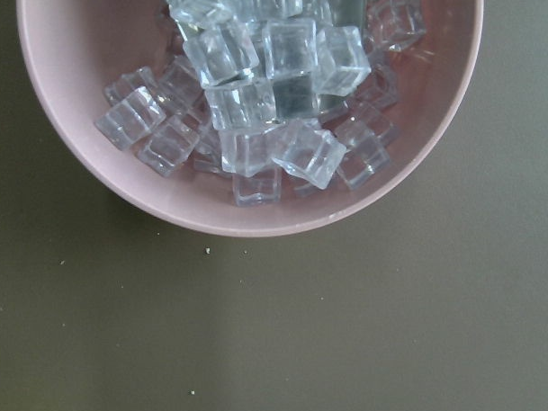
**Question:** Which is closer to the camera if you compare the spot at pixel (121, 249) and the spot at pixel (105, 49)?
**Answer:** spot at pixel (105, 49)

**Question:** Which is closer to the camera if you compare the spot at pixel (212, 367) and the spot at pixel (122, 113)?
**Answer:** spot at pixel (122, 113)

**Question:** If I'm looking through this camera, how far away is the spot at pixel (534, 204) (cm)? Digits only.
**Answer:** 28.0

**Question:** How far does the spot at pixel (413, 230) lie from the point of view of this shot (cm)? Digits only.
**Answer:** 28.2

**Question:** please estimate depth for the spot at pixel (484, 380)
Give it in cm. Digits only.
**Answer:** 28.9

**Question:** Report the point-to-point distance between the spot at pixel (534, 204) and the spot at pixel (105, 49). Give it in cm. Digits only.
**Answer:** 28.6

